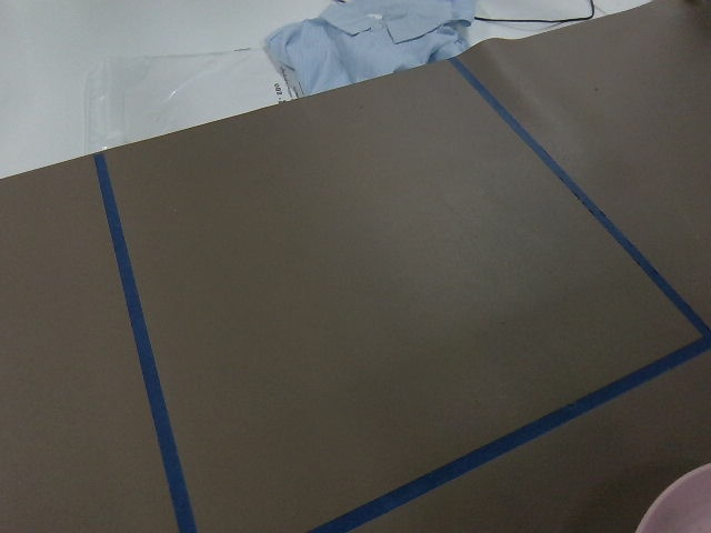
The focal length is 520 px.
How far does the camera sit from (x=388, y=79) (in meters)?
0.576

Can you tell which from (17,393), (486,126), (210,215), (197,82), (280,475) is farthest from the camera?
(197,82)

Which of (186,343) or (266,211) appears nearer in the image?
(186,343)

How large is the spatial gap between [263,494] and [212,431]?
0.057m

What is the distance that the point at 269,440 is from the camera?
1.167ft

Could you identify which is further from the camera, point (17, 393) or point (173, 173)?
point (173, 173)

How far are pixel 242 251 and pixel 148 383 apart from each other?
0.431 ft

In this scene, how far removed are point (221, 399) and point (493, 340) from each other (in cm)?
20.9

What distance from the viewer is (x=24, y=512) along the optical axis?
12.84 inches

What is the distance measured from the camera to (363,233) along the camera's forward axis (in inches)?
18.01

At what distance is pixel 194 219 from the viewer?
1.518ft

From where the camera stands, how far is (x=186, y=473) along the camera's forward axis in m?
0.342

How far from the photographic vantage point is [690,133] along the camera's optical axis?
53.7 cm

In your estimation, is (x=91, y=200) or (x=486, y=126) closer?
(x=91, y=200)

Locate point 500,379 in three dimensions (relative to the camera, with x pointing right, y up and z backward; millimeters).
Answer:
(108, -82, -383)

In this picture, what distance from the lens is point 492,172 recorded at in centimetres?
50.1

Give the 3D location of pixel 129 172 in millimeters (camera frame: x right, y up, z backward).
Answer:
(-216, 92, -493)

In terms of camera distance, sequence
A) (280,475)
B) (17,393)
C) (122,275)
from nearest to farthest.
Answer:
(280,475), (17,393), (122,275)

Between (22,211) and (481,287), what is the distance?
0.412m

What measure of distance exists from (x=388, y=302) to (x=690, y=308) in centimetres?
24.6

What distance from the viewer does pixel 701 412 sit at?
370mm

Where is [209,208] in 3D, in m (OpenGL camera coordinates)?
(-0.133, 0.055, -0.470)

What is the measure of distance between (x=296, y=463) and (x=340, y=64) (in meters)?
0.564
